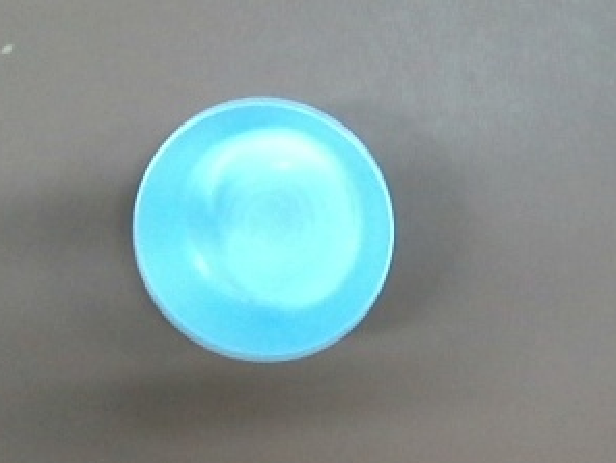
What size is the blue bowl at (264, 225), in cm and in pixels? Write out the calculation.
Physical span ≈ 12.5 cm
Edge pixels: (263, 98), (263, 360)
Apparent span = 360 - 98 = 262 px
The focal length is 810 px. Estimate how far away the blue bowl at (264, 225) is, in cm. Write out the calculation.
Depth = focal length * physical span / apparent span = 810 * 12.5 / 262 = 38.6 cm
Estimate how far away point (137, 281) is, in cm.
42.3
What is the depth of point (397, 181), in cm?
41.1
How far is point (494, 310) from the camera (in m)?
0.425
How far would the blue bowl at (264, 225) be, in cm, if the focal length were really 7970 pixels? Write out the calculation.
Depth = focal length * physical span / apparent span = 7970 * 12.5 / 262 = 380.2 cm
